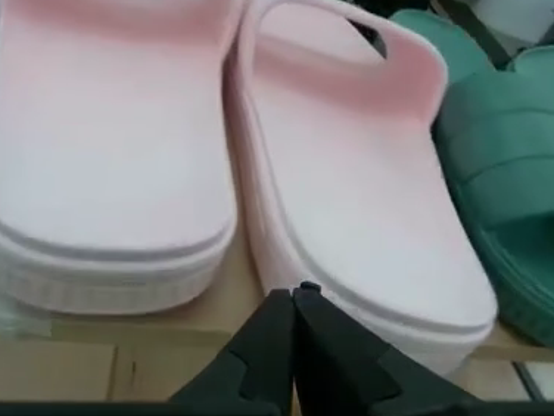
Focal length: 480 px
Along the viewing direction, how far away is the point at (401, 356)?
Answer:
~0.072 m
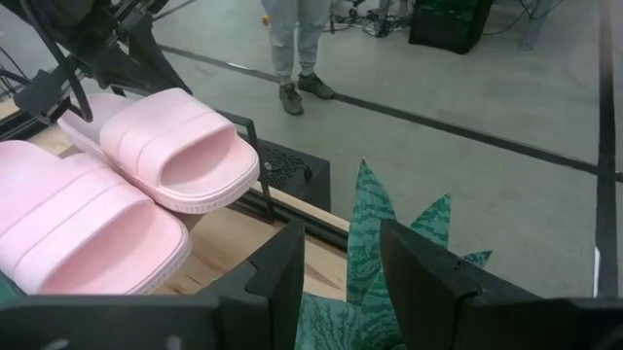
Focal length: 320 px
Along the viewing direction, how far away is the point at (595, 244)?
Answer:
~1.256 m
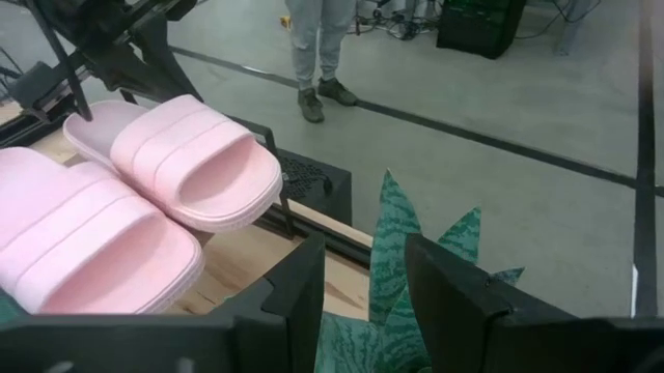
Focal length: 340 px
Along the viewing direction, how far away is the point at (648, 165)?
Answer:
~1.582 m
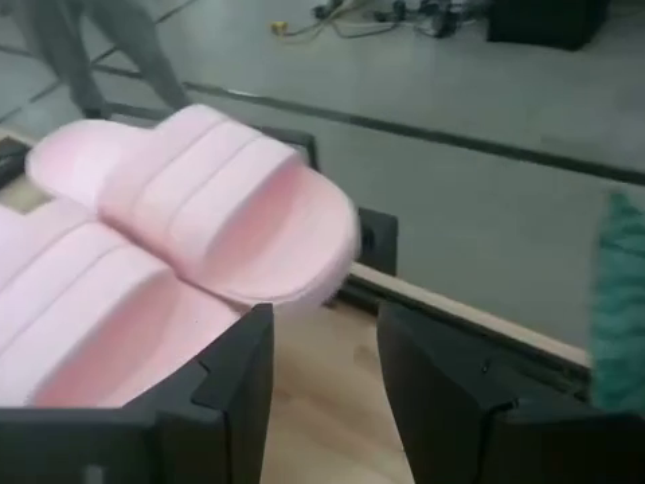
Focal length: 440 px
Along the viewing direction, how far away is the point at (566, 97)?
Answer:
~1.982 m
